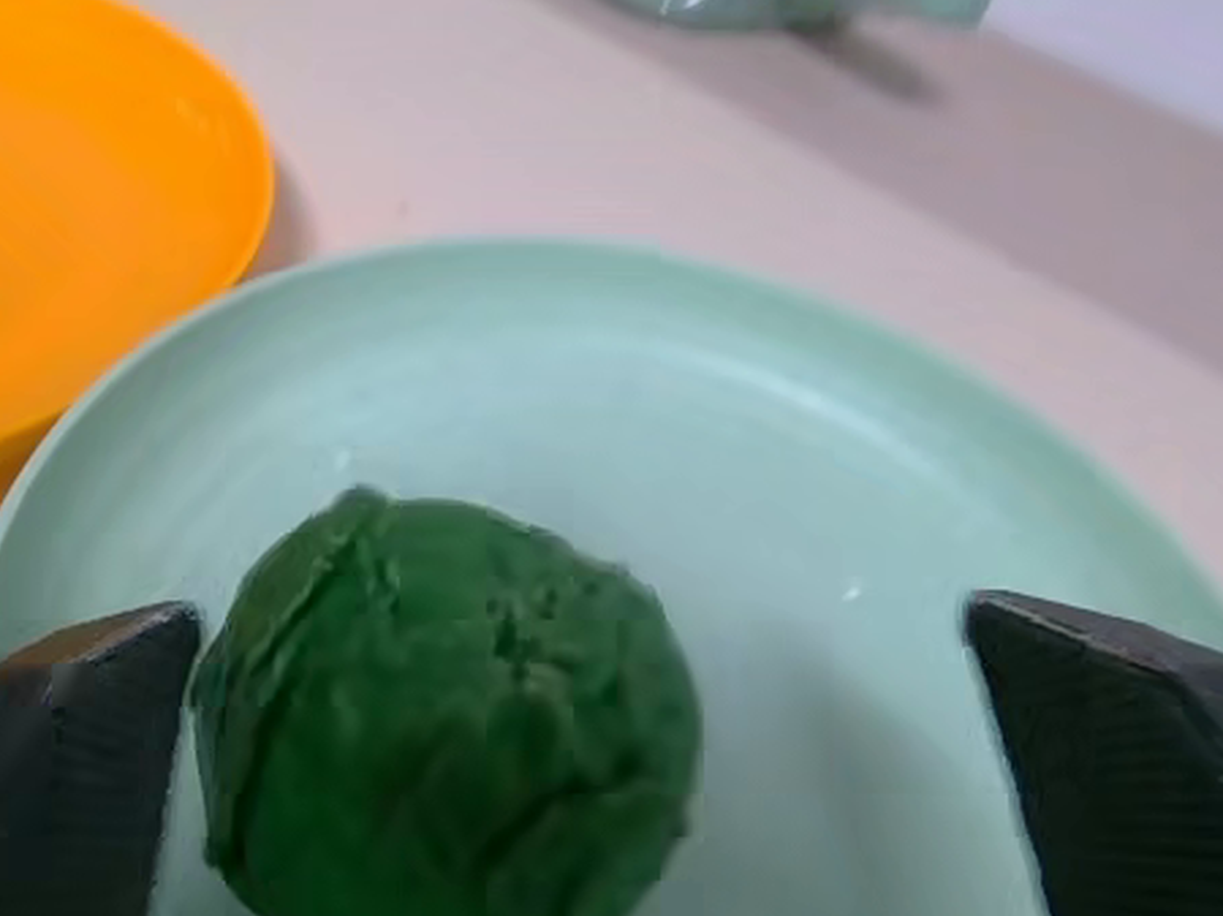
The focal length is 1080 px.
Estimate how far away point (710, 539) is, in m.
0.20
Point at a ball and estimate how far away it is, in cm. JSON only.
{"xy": [447, 735], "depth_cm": 9.2}
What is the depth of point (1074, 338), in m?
0.28
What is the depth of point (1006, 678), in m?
0.09
